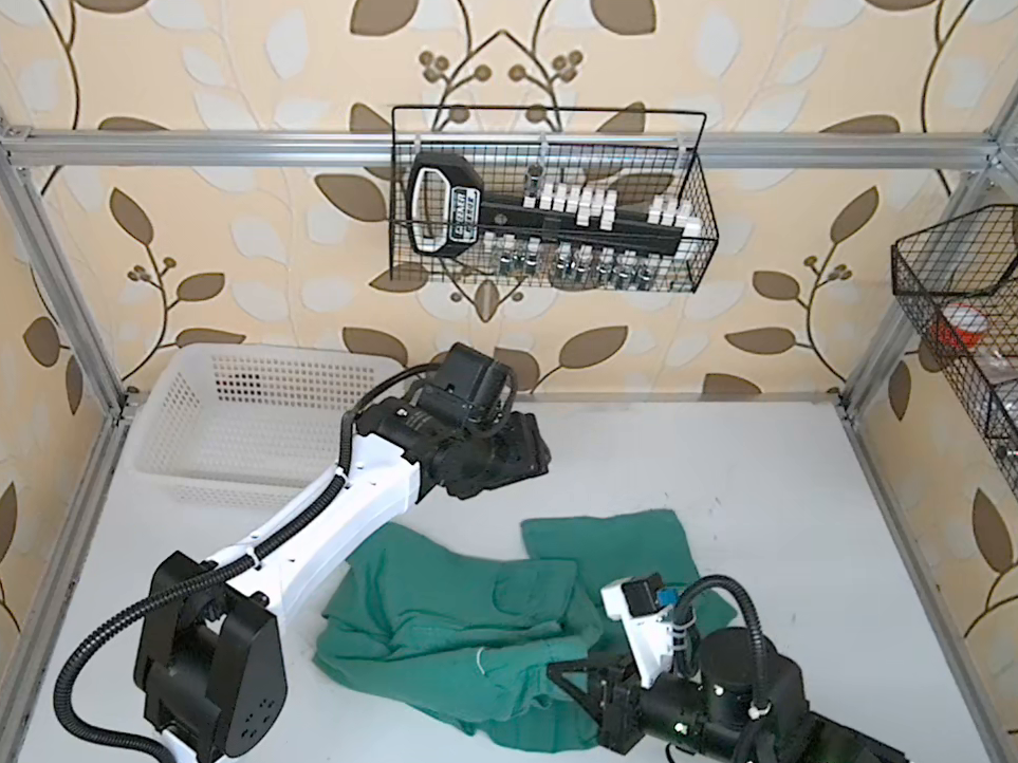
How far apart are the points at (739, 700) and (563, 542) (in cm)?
48.3
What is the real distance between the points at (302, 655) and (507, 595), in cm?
26.4
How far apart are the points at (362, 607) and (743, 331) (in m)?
0.708
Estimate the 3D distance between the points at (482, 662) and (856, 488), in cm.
70.6
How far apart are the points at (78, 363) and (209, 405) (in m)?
0.207
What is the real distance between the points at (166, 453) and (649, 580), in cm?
72.5
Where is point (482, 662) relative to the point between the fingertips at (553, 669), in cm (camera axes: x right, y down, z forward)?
-6.8, -0.6, 0.6
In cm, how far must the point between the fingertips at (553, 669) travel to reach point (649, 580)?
14.8
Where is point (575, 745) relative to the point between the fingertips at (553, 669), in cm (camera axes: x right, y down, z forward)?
4.2, 11.3, 11.5
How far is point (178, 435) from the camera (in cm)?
113.0
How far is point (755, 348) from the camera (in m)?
1.193
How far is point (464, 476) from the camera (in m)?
0.745
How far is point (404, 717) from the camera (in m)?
0.912
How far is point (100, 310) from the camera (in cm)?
114.5
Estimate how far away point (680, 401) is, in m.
1.238
